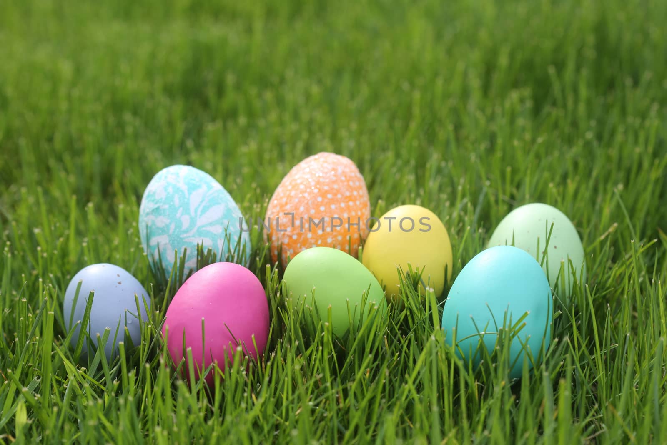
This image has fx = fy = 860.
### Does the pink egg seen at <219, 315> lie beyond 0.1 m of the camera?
Yes.

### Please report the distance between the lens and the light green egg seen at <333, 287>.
Roughly 0.353 m from the viewpoint.

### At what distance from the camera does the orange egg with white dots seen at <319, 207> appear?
0.393 m, roughly.

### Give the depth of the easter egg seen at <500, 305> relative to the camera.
Depth: 0.340 m.

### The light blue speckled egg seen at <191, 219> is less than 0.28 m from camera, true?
No.

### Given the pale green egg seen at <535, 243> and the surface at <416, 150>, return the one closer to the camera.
Pretty sure it's the pale green egg seen at <535, 243>.

